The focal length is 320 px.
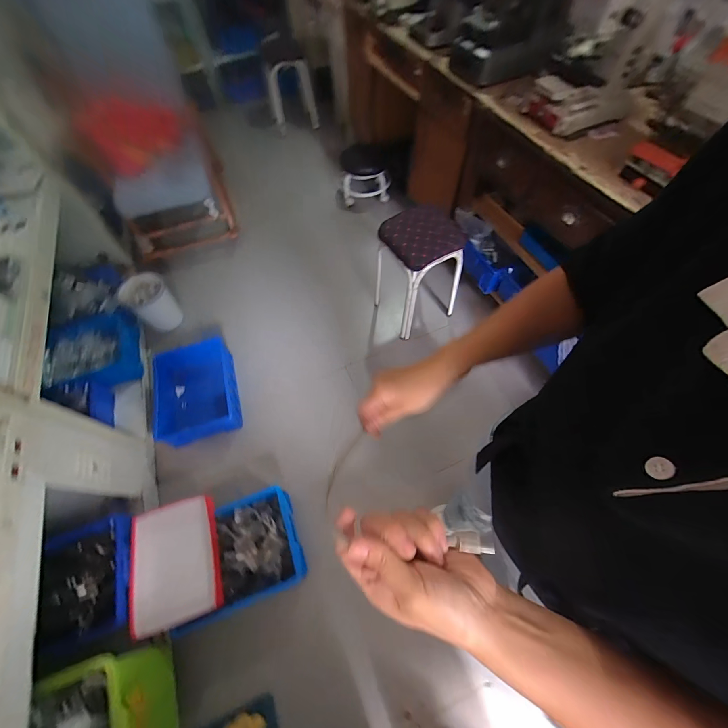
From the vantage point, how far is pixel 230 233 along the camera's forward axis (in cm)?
182.9

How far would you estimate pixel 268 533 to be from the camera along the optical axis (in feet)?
3.679

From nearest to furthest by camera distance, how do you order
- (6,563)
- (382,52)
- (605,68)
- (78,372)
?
(6,563), (605,68), (78,372), (382,52)

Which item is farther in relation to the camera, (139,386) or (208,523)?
(139,386)

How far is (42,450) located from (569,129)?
5.839 ft

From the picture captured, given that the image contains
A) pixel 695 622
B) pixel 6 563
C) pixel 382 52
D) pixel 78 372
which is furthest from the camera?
pixel 382 52

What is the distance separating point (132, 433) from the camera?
55.62 inches

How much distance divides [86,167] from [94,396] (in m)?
1.106

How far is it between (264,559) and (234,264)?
1541mm

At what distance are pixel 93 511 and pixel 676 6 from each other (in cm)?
248.4

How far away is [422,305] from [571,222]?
67.6 cm

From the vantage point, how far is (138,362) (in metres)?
1.483

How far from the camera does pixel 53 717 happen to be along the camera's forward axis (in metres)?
0.720

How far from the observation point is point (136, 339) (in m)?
1.533

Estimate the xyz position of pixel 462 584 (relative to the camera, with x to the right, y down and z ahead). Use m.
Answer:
(0.068, 0.154, 0.220)

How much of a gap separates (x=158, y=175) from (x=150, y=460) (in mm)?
1360

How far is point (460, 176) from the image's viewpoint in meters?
1.398

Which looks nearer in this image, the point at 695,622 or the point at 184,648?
the point at 695,622

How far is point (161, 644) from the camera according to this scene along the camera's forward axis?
90.4 centimetres

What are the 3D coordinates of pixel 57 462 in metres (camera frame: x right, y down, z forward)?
(-0.855, 0.274, 0.881)

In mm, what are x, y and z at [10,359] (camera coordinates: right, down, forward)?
(-973, -12, 869)

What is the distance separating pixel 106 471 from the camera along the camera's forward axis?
1.029 metres

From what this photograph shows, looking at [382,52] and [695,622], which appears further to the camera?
[382,52]
